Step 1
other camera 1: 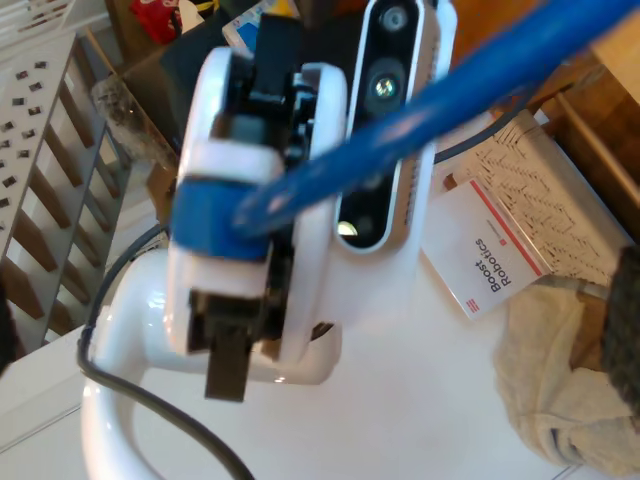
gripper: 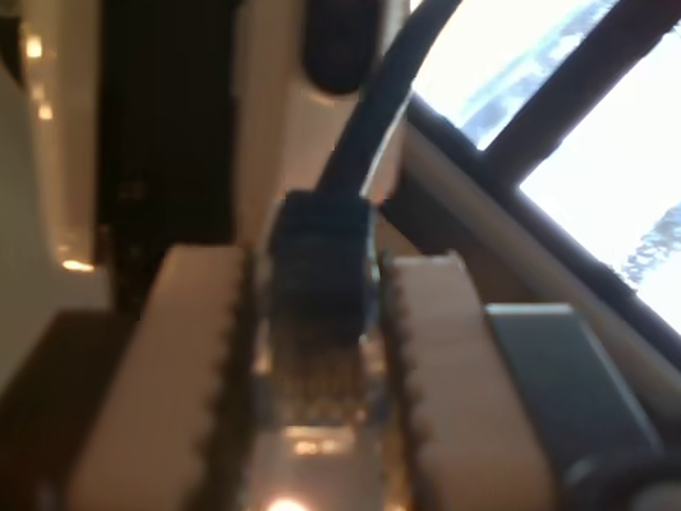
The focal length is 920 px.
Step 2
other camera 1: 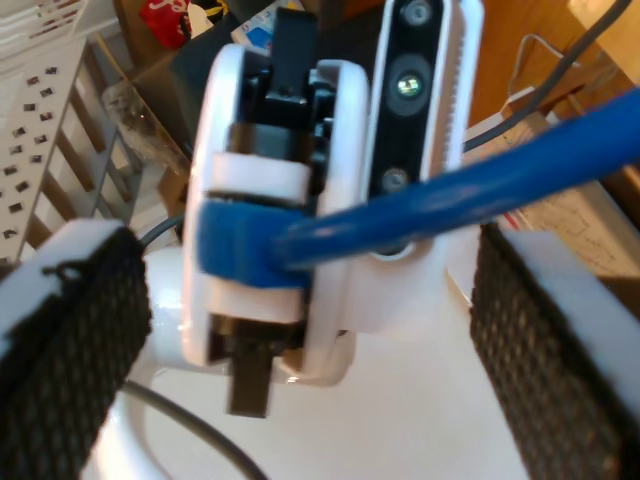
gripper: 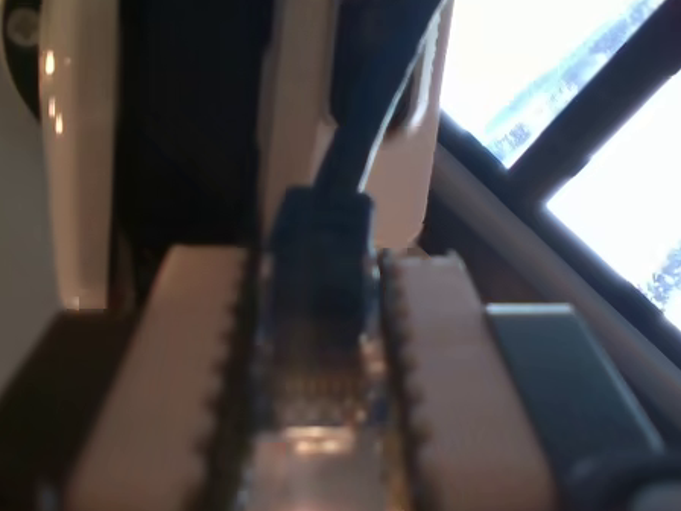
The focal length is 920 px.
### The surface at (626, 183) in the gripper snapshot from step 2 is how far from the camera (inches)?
123.5

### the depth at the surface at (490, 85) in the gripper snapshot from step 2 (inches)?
130.7

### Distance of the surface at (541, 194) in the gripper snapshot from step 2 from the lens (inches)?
125.6

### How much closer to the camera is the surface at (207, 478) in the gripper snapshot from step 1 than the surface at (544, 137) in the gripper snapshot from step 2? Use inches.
123.0

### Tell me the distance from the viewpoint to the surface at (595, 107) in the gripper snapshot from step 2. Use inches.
125.1

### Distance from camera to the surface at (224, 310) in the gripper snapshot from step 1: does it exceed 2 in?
Yes.

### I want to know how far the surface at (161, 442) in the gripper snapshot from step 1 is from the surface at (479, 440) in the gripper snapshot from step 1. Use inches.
1.1

